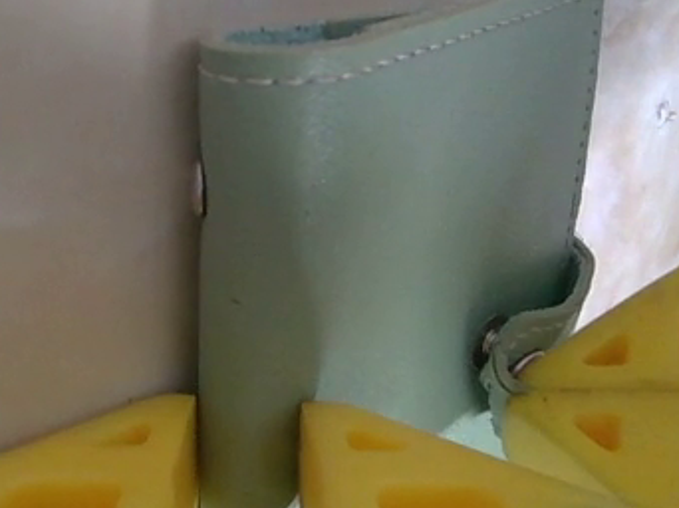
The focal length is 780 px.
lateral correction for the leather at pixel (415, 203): right: 0.019 m
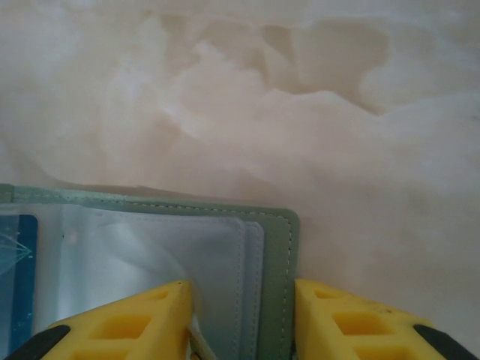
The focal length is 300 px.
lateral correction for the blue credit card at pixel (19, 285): left: 0.078 m
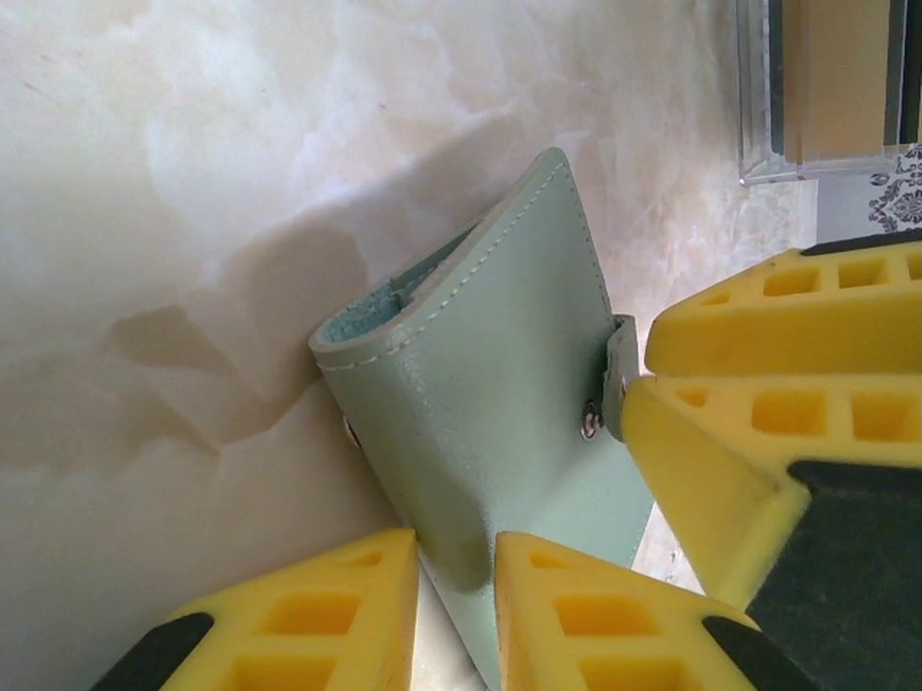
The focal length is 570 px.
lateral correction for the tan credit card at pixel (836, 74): right: 0.170 m
